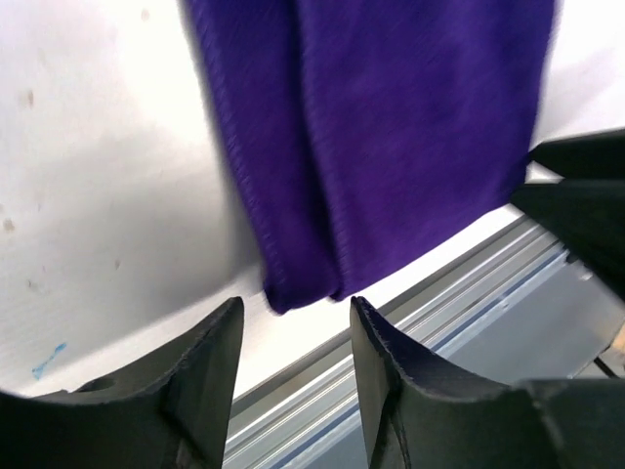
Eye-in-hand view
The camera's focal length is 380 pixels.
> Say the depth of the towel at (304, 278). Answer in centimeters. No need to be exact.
About 16 centimetres.
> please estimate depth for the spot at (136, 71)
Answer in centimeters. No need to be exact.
10 centimetres from the camera.
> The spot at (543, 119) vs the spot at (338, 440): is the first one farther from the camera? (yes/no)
no
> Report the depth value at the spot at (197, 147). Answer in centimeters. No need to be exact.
It's roughly 12 centimetres from the lens.
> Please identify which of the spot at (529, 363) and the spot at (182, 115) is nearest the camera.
The closer one is the spot at (182, 115).
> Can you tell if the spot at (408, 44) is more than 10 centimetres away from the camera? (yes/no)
yes
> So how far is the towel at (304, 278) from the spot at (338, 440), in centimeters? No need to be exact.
20 centimetres
